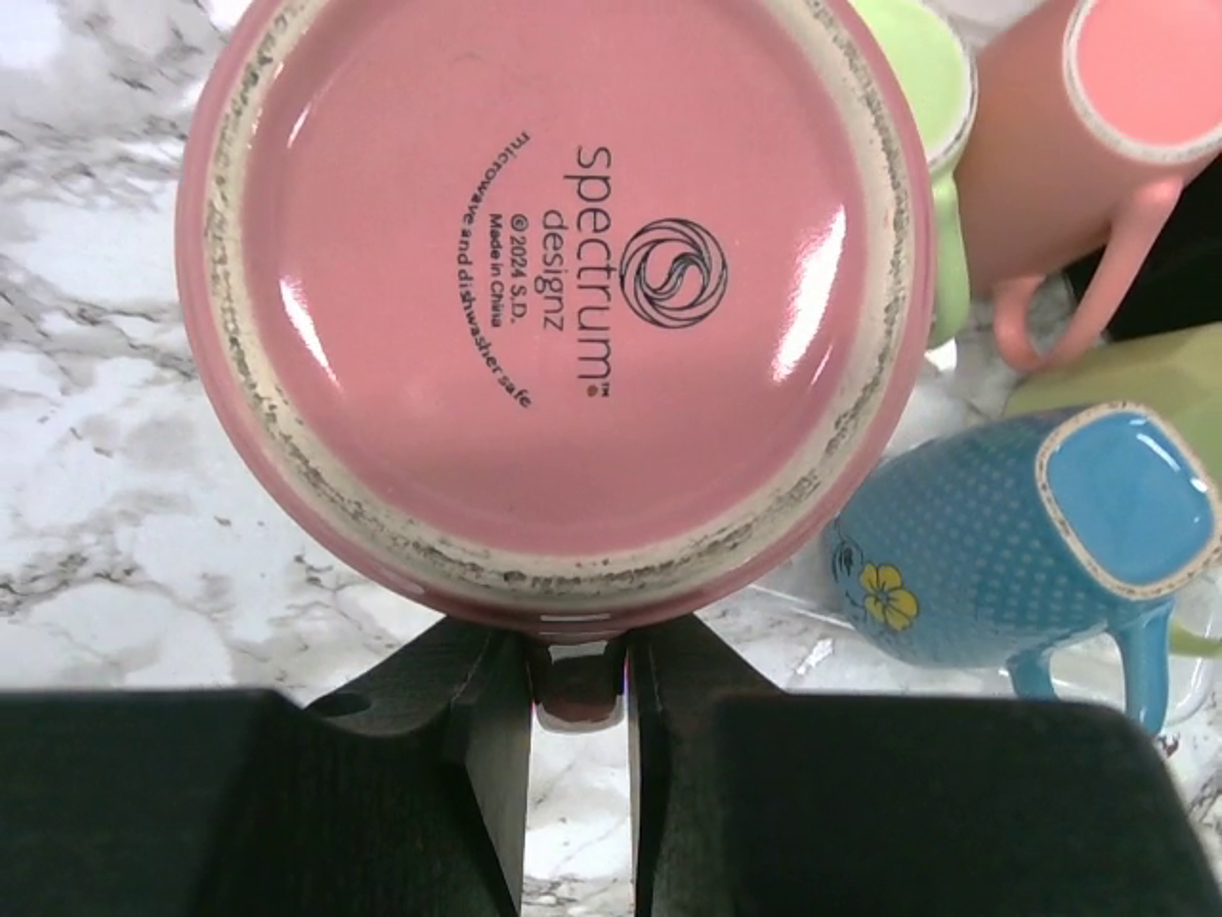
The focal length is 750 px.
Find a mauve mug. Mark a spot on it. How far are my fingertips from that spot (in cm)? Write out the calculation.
Where the fingertips would meet: at (583, 562), depth ≈ 14.9 cm
Mauve mug: at (558, 281), depth ≈ 8.6 cm
Forward = object depth - fingertip depth = 8.6 - 14.9 = -6.3 cm
Right of the fingertips ≈ 0.0 cm
Down from the fingertips ≈ -4.0 cm
Total distance = sqrt(forward^2 + right^2 + down^2) = sqrt((-6.3)^2 + 0.0^2 + (-4.0)^2) = 7.5 cm
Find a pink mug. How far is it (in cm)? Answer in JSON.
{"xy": [1100, 90], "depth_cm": 20.3}
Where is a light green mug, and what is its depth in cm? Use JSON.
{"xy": [930, 62], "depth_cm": 20.1}
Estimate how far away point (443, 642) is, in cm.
9.5
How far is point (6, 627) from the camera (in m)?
0.288
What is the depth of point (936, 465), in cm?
23.1
